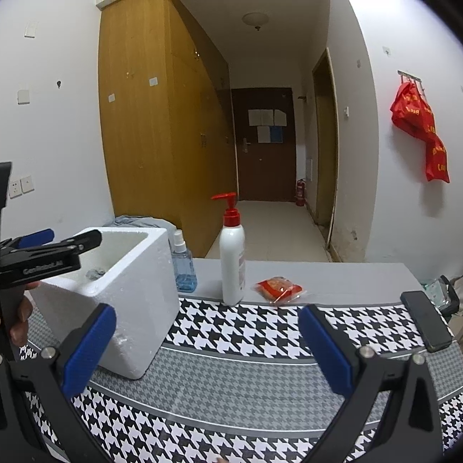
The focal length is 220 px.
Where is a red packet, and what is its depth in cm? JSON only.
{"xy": [280, 289], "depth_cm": 38.6}
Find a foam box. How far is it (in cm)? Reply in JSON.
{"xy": [135, 285], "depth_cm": 25.2}
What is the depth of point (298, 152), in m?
3.275
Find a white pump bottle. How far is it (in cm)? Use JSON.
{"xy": [232, 264], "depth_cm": 35.7}
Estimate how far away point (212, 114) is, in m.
2.152
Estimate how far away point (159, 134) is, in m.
1.298
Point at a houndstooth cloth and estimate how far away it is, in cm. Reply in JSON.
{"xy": [242, 385], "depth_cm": 24.3}
